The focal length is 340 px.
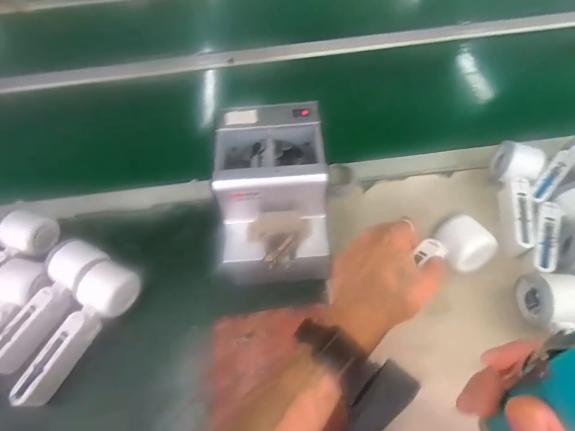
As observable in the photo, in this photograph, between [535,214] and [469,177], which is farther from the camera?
[469,177]

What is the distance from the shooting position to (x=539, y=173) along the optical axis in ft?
1.52

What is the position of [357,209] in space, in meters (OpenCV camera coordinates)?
(0.103, -0.009, 0.509)

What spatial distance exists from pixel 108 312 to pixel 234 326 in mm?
149

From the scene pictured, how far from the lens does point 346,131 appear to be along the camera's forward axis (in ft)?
3.13

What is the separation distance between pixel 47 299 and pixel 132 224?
0.13m

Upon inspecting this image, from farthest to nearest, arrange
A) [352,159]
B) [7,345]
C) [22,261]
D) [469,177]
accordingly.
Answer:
[352,159], [469,177], [22,261], [7,345]

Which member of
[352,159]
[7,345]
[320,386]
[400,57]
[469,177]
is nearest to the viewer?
[320,386]

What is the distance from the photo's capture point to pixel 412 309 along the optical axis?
314 mm

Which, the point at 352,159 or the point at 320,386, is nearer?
the point at 320,386

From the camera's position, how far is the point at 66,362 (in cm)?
38.4

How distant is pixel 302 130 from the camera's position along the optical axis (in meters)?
0.40

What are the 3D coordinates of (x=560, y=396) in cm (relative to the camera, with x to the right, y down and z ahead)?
(13.6, 9.0, 17.2)

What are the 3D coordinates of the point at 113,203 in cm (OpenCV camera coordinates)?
(-29.0, -2.0, 57.3)

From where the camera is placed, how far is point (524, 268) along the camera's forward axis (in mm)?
432

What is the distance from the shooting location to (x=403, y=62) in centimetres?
81.2

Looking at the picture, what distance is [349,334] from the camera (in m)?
0.29

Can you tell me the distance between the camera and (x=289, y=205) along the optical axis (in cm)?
39.9

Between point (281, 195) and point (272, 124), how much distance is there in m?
0.09

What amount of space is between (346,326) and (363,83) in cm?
74.0

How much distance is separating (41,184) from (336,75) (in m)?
1.01

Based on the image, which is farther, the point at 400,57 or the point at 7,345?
the point at 400,57

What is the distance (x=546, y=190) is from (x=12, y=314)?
0.68m
